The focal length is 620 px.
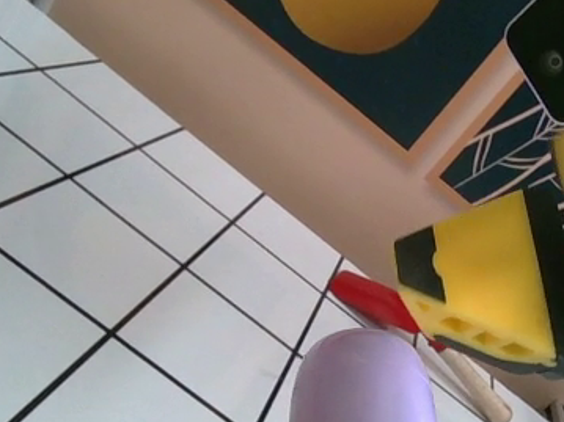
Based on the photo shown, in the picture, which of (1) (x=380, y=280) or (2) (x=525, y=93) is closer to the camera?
(2) (x=525, y=93)

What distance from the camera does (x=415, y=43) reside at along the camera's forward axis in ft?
2.002

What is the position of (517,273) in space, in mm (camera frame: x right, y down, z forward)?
(74, 19, 187)

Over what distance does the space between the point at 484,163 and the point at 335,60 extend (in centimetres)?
18.3

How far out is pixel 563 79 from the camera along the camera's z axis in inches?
8.11

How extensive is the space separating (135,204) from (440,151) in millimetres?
316

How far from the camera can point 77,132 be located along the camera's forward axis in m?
0.508

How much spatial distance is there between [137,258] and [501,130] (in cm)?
38.2

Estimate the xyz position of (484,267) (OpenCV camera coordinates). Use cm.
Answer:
(6.2, 1.7, 18.3)

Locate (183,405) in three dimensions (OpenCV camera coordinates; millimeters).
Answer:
(-55, 109, 346)

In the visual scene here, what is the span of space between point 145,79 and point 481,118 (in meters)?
0.353

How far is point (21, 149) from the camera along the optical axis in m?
0.446

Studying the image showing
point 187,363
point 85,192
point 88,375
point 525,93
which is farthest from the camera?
point 525,93

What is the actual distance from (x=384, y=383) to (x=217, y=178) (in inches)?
20.52

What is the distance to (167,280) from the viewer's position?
1.398 ft

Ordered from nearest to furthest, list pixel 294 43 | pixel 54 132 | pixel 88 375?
pixel 88 375, pixel 54 132, pixel 294 43

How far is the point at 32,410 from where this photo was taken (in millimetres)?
292

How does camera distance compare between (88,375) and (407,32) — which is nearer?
(88,375)

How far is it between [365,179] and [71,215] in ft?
1.072

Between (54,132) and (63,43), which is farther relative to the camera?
(63,43)

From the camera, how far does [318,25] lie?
632mm

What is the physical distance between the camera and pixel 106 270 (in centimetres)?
39.9

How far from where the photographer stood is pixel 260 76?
66.0 cm
